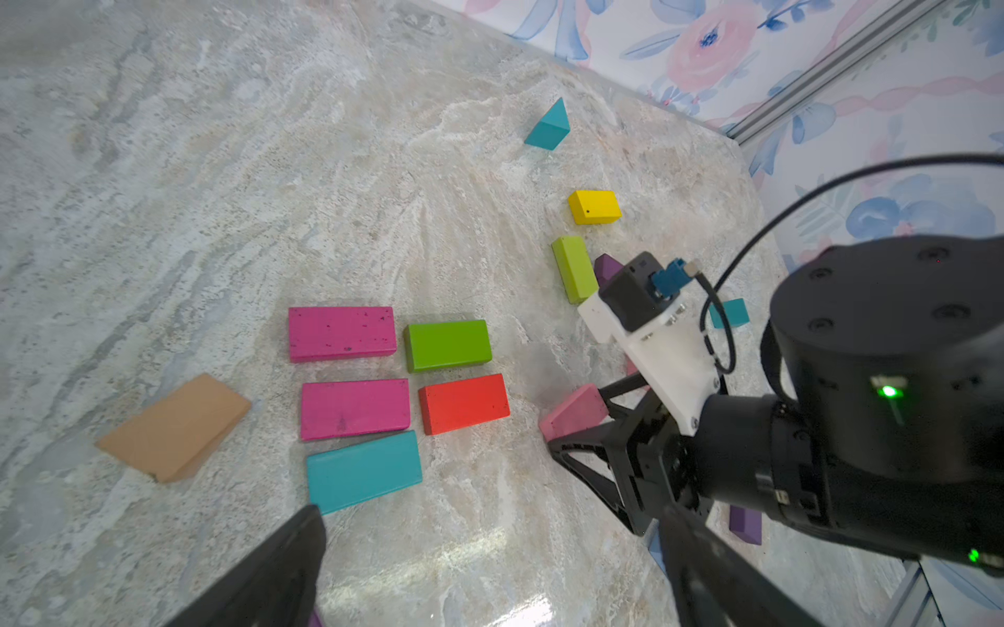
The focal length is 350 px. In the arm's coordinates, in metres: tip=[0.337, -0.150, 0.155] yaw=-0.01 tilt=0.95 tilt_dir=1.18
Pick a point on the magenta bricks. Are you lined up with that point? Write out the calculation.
Magenta bricks: pixel (341, 333)
Where the gripper would land, going straight down: (389, 494)
Error right in the image ≈ -0.039 m
Error up in the image ≈ 0.084 m
Image right, in the arm's axes = (cos(yaw), sin(yaw)) = (cos(-0.01), sin(-0.01)) = (1.000, -0.010)
Image up, in the arm's axes = (-sin(yaw), cos(yaw)) = (0.010, 1.000)
Move = error right · image right + error up · image up = -0.039 · (1.000, -0.010) + 0.084 · (0.010, 1.000) = (-0.038, 0.084) m
Goal = tip + move = (0.337, -0.150) + (-0.038, 0.084) = (0.299, -0.066) m
Distance to move = √((-0.038)² + 0.084²) = 0.092 m
Lined up (within 0.02 m)? 0.092 ≥ 0.02, so no
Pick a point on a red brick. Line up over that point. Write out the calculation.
Red brick: pixel (463, 402)
Where the gripper would land, going straight down: (389, 494)
Error right in the image ≈ 0.043 m
Error up in the image ≈ 0.051 m
Image right, in the arm's axes = (cos(yaw), sin(yaw)) = (cos(-0.01), sin(-0.01)) = (1.000, -0.010)
Image up, in the arm's axes = (-sin(yaw), cos(yaw)) = (0.010, 1.000)
Move = error right · image right + error up · image up = 0.043 · (1.000, -0.010) + 0.051 · (0.010, 1.000) = (0.044, 0.051) m
Goal = tip + move = (0.337, -0.150) + (0.044, 0.051) = (0.381, -0.099) m
Distance to move = √(0.044² + 0.051²) = 0.067 m
Already lined up (within 0.02 m)? 0.067 ≥ 0.02, so no
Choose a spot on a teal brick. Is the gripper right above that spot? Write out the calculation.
Teal brick: pixel (362, 471)
Where the gripper would land, going straight down: (389, 494)
Error right in the image ≈ -0.016 m
Error up in the image ≈ 0.011 m
Image right, in the arm's axes = (cos(yaw), sin(yaw)) = (cos(-0.01), sin(-0.01)) = (1.000, -0.010)
Image up, in the arm's axes = (-sin(yaw), cos(yaw)) = (0.010, 1.000)
Move = error right · image right + error up · image up = -0.016 · (1.000, -0.010) + 0.011 · (0.010, 1.000) = (-0.016, 0.011) m
Goal = tip + move = (0.337, -0.150) + (-0.016, 0.011) = (0.321, -0.139) m
Distance to move = √((-0.016)² + 0.011²) = 0.019 m
Lined up (within 0.02 m)? 0.019 < 0.02, so yes
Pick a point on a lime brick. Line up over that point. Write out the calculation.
Lime brick: pixel (572, 269)
Where the gripper would land, going straight down: (389, 494)
Error right in the image ≈ 0.148 m
Error up in the image ≈ 0.173 m
Image right, in the arm's axes = (cos(yaw), sin(yaw)) = (cos(-0.01), sin(-0.01)) = (1.000, -0.010)
Image up, in the arm's axes = (-sin(yaw), cos(yaw)) = (0.010, 1.000)
Move = error right · image right + error up · image up = 0.148 · (1.000, -0.010) + 0.173 · (0.010, 1.000) = (0.150, 0.172) m
Goal = tip + move = (0.337, -0.150) + (0.150, 0.172) = (0.487, 0.022) m
Distance to move = √(0.150² + 0.172²) = 0.228 m
Already lined up (within 0.02 m)? 0.228 ≥ 0.02, so no
